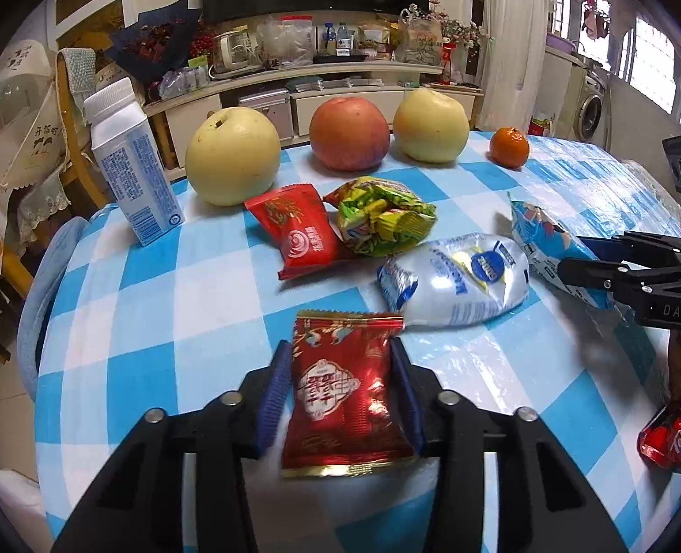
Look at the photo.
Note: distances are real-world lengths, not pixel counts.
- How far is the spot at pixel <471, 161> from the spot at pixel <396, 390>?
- 27.1 centimetres
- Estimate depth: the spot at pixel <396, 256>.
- 14.2 centimetres
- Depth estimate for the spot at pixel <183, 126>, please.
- 85.7 centimetres
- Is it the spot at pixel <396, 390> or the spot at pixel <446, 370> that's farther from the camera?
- The spot at pixel <446, 370>
